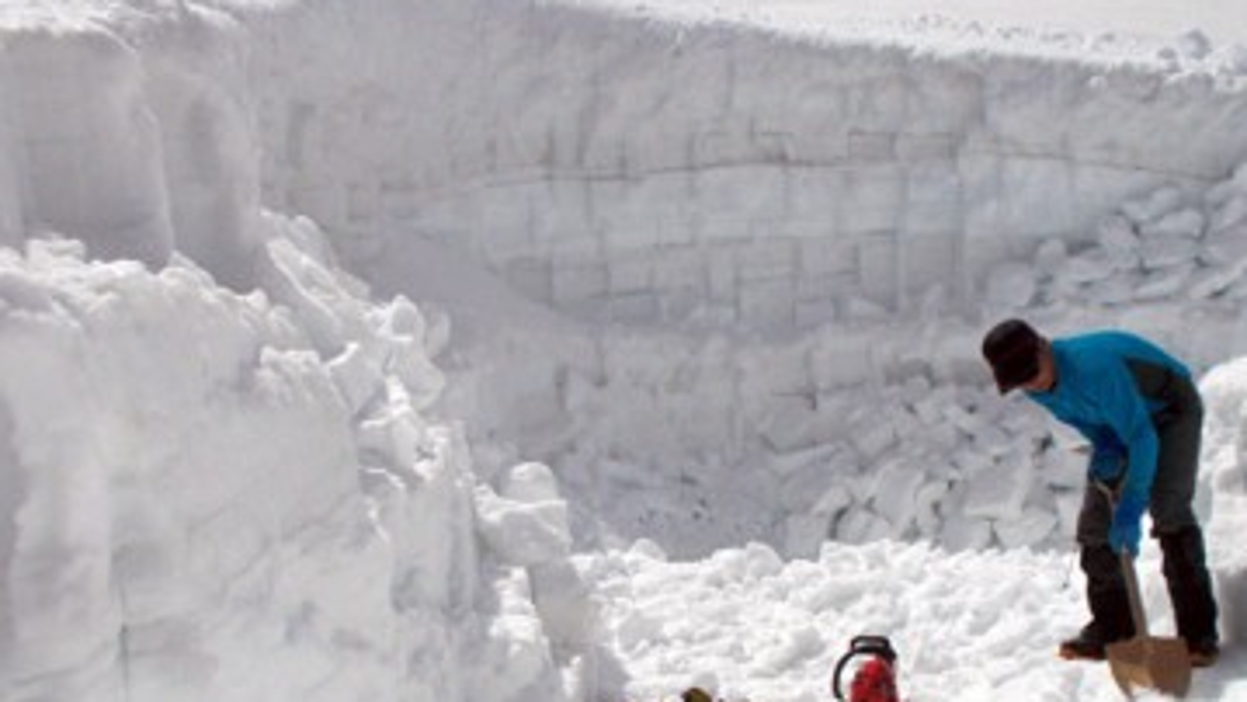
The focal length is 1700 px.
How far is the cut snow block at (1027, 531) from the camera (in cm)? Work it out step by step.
Opposite edges: (997, 540), (1059, 522)
Actual size ≈ 35.4 cm
Size in the image = √((1059 - 997)² + (540 - 522)²) = 65 px
Depth = focal length · actual size / size in the image = 1700 · 35.4 / 65 = 925.8 cm
